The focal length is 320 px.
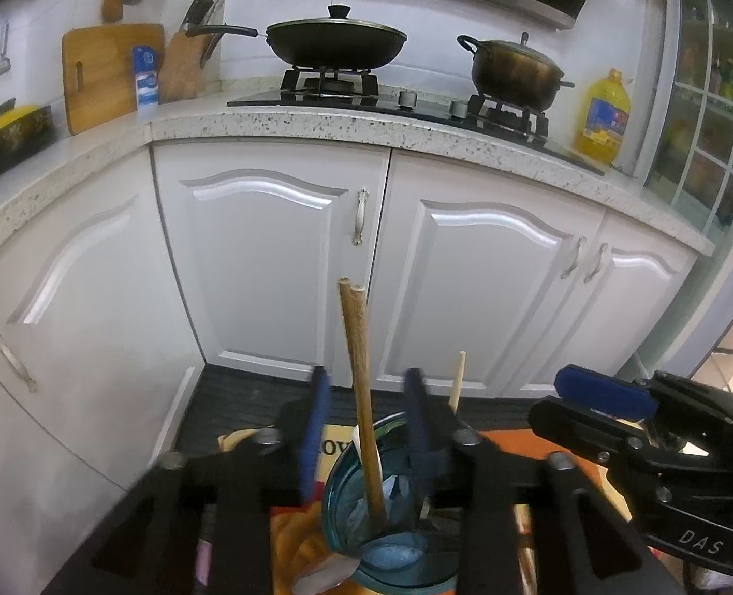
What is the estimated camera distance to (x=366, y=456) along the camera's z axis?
0.513 feet

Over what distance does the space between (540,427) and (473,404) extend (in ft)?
2.898

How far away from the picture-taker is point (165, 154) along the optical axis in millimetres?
466

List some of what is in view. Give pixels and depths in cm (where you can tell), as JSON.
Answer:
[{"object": "pot", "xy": [516, 73], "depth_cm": 52.6}, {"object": "wok", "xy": [335, 42], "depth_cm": 48.7}, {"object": "speckled countertop", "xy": [317, 124], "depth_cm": 42.5}, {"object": "white spoon", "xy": [356, 437]}, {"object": "blue glass cup", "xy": [410, 559]}, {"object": "thin wooden-handled fork", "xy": [457, 383], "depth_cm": 18.7}]

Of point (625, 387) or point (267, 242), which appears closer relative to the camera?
point (625, 387)

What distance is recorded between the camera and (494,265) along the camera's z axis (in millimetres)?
595

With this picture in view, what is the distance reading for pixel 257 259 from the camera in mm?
618

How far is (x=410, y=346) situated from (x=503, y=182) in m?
0.440

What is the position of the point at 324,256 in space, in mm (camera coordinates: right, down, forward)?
(-80, -79, 607)

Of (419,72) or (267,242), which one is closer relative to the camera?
(267,242)

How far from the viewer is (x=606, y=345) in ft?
2.419

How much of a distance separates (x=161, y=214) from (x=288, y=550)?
63.1 cm

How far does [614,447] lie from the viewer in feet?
0.266

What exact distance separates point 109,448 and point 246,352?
470 millimetres

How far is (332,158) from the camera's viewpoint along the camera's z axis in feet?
1.577

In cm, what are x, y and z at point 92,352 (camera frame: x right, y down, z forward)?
(-45.5, 8.8, 37.9)

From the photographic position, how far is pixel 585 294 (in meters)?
0.624

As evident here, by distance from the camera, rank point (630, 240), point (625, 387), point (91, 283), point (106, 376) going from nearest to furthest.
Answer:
point (625, 387)
point (91, 283)
point (106, 376)
point (630, 240)
